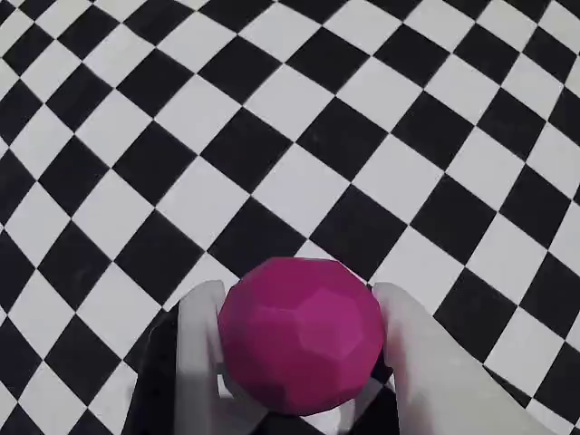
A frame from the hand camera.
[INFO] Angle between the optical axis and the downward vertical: 16°
